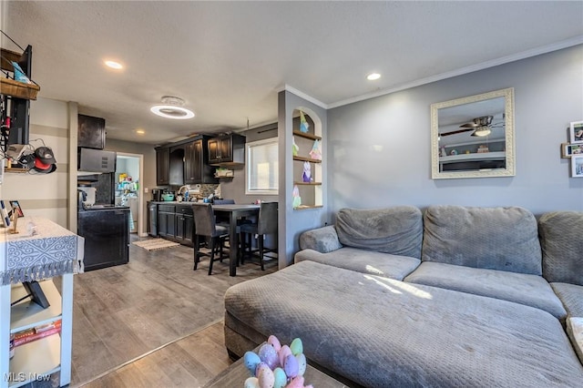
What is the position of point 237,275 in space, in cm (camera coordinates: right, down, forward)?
(-74, 112, 322)

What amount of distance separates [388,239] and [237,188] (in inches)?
133

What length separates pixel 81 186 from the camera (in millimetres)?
3887

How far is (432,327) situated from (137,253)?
189 inches

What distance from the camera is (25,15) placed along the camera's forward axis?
64.9 inches

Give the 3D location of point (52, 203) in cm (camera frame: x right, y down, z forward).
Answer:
(-323, 13, 319)

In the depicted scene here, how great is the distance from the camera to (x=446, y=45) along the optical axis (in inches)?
80.6

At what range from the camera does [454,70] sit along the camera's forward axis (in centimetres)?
249

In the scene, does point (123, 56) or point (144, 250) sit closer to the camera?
point (123, 56)

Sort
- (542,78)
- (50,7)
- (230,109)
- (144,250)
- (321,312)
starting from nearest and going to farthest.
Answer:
(321,312), (50,7), (542,78), (230,109), (144,250)

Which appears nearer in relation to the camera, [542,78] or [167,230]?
[542,78]

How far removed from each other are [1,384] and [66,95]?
324 centimetres

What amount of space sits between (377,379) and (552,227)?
2.05 metres

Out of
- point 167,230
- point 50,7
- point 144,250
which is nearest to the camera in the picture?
point 50,7

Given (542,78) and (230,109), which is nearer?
(542,78)

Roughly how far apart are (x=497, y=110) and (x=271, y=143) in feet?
10.5

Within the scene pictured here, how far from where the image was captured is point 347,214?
295cm

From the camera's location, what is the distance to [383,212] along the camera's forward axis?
2.73 meters

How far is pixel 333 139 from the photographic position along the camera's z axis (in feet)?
11.3

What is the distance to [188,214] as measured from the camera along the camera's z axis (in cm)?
486

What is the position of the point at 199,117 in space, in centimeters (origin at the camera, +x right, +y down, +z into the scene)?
(-157, -131, 401)

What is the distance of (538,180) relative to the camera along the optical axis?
7.00ft

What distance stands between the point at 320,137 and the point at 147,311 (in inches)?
114
